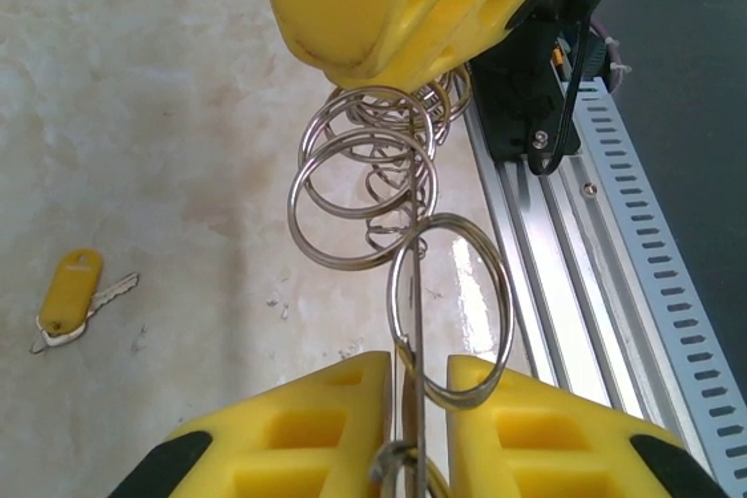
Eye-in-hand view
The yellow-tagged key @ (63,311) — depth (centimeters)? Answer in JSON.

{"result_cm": 27.4}

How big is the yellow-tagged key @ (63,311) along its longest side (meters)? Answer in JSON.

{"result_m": 0.050}

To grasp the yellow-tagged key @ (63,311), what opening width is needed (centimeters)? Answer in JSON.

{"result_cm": 2.3}

